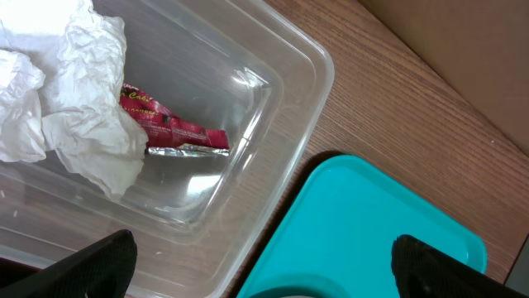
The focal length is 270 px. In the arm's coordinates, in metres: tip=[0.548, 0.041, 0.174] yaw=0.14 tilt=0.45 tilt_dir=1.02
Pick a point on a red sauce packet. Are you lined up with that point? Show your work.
Red sauce packet: pixel (178, 139)
Spot straight below the gripper: (211, 164)
Gap right in the picture: about -0.029 m
Gap up in the picture: about 0.027 m
Picture right, in the arm's axes = (cos(yaw), sin(yaw)) = (cos(0.14), sin(0.14)) = (0.990, 0.140)
Picture up, in the arm's axes = (-sin(yaw), cos(yaw)) = (-0.140, 0.990)
Move = gap right * picture right + gap up * picture up = -0.029 * (0.990, 0.140) + 0.027 * (-0.140, 0.990) = (-0.032, 0.023) m
Goal = tip + move = (0.548, 0.041) + (-0.032, 0.023) = (0.516, 0.064) m
Length of the move = sqrt((-0.032)^2 + 0.023^2) = 0.039 m
Lined up (within 0.02 m)? 0.039 >= 0.02, so no
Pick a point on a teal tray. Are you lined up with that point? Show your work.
Teal tray: pixel (326, 257)
Spot straight below the gripper: (211, 164)
Gap right in the picture: about 0.130 m
Gap up in the picture: about -0.116 m
Picture right, in the arm's axes = (cos(yaw), sin(yaw)) = (cos(0.14), sin(0.14)) = (0.990, 0.140)
Picture up, in the arm's axes = (-sin(yaw), cos(yaw)) = (-0.140, 0.990)
Move = gap right * picture right + gap up * picture up = 0.130 * (0.990, 0.140) + (-0.116) * (-0.140, 0.990) = (0.145, -0.097) m
Goal = tip + move = (0.548, 0.041) + (0.145, -0.097) = (0.693, -0.056) m
Length of the move = sqrt(0.145^2 + (-0.097)^2) = 0.174 m
Lined up (within 0.02 m)? 0.174 >= 0.02, so no
